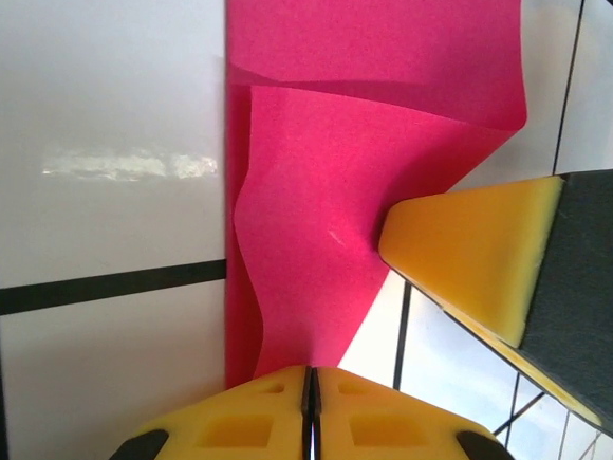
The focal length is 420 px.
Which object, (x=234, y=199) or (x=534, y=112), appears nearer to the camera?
(x=234, y=199)

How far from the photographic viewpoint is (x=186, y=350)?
0.259ft

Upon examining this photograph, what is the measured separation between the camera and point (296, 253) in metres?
0.091

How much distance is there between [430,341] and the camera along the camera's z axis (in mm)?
138

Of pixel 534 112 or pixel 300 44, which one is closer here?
pixel 300 44

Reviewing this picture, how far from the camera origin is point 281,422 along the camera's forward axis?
0.220ft

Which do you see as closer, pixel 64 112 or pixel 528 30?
pixel 64 112

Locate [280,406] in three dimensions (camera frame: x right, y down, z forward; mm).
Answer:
(-4, 31, 72)

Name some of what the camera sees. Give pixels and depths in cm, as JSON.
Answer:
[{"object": "paper", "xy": [330, 167], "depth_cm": 9.2}]

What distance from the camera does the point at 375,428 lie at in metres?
0.072

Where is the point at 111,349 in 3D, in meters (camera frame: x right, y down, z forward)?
(-0.033, 0.020, 0.069)

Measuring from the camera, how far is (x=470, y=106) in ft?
0.416

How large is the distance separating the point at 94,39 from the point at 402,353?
0.112 m

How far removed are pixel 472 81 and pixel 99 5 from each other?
10.5 centimetres

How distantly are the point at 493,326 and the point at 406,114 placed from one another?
0.053 m

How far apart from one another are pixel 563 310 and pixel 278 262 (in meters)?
0.057

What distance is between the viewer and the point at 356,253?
0.338 ft

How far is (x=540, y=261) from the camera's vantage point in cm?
8.1
